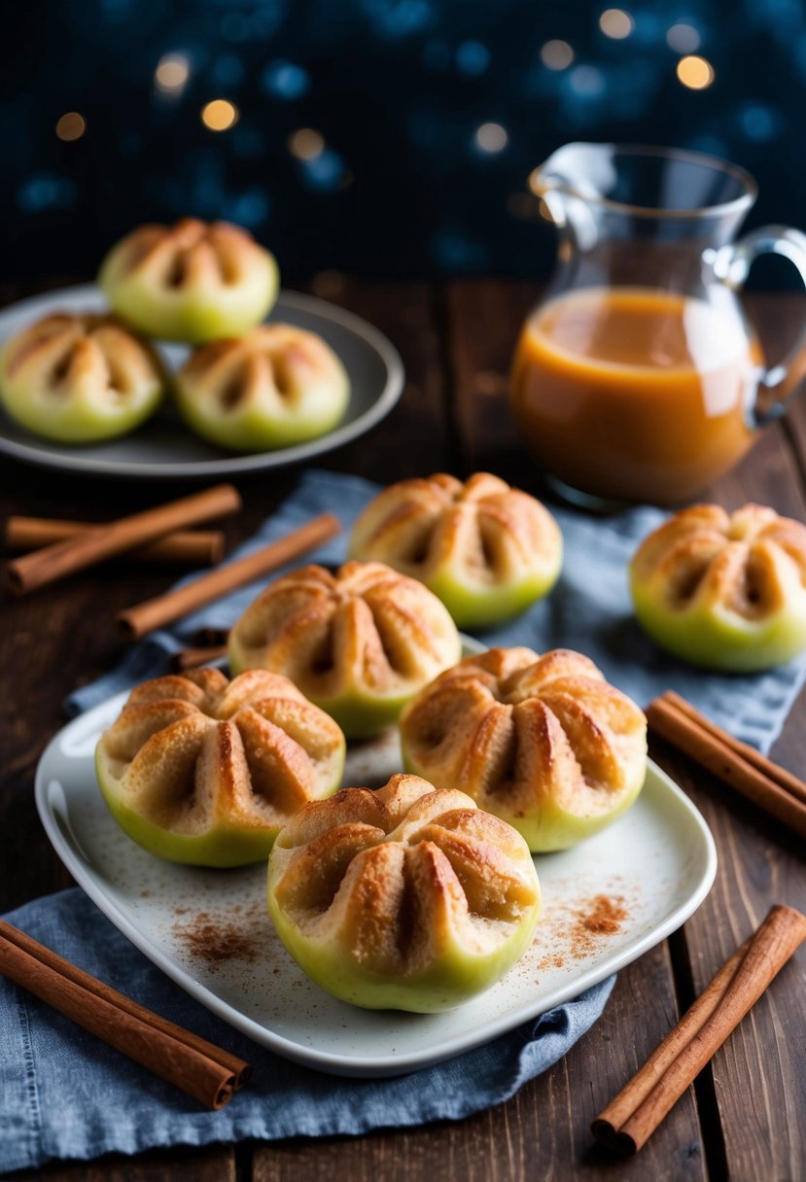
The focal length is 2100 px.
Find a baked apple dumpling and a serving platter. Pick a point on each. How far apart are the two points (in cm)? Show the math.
Baked apple dumpling: pixel (402, 896), depth ≈ 56.4 cm
Serving platter: pixel (300, 1014), depth ≈ 57.4 cm
Difference in the image plane ≈ 4.4 cm
Depth difference = 57.4 − 56.4 = 1.0 cm
Distance = √(difference in the image plane² + depth difference²) = √(4.4² + 1.0²) = 4.5 cm
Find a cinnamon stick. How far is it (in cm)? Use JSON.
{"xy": [225, 579], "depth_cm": 81.1}
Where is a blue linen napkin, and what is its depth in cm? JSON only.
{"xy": [284, 1093], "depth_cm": 56.0}
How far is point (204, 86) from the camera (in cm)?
113.5
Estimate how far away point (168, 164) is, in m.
1.164
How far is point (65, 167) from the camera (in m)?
1.152
